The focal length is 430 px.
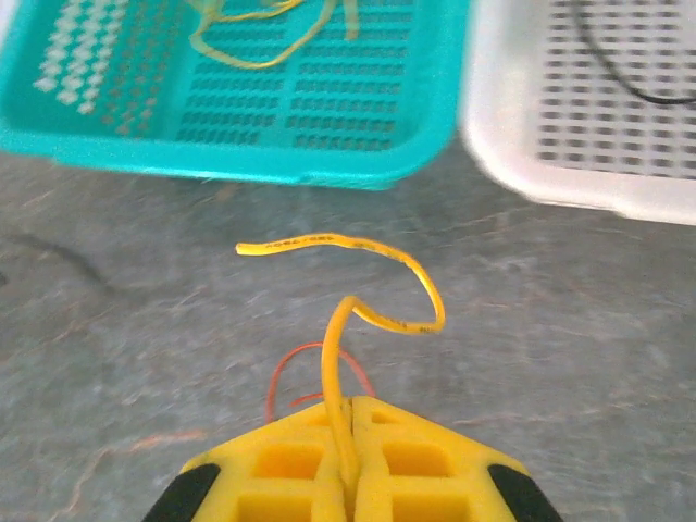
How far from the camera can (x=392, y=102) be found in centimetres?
30.0

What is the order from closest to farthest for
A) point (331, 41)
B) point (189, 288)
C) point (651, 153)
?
point (651, 153)
point (189, 288)
point (331, 41)

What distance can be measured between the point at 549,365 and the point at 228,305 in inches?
8.12

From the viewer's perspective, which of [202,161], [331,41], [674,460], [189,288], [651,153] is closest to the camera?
[202,161]

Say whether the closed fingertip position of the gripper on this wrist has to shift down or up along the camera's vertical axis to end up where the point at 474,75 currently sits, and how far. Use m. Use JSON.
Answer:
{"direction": "up", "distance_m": 0.112}

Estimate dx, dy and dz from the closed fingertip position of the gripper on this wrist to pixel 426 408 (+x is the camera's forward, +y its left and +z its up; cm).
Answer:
(15.7, -4.4, -5.4)

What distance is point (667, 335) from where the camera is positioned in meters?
0.234

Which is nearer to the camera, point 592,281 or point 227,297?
point 592,281

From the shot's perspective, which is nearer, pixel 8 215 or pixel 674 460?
pixel 674 460

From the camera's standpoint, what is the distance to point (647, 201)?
152 millimetres

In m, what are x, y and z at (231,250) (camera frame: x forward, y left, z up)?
(0.302, 0.086, 0.005)

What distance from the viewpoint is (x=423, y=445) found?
7.0 centimetres

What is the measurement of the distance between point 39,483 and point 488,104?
36.5 cm

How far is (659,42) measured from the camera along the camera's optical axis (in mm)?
268

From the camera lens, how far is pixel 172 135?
33.1 centimetres

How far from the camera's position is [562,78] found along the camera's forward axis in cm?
27.5

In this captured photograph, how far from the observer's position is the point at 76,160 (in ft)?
0.701

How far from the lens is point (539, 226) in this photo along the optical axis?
0.859 ft

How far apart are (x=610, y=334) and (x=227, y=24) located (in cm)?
35.9

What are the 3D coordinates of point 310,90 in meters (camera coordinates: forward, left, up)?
(0.318, 0.031, 0.125)

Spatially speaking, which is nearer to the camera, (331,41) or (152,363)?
(152,363)

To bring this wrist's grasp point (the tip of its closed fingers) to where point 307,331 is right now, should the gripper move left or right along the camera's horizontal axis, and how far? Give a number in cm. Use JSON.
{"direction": "left", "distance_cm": 3.0}

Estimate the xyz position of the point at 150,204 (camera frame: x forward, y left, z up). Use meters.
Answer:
(0.325, 0.155, 0.040)

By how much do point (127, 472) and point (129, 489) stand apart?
1.1cm

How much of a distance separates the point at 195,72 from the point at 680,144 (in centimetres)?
34.5

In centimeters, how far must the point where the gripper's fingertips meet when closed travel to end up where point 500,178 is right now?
11.5

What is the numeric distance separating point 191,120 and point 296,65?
92 millimetres
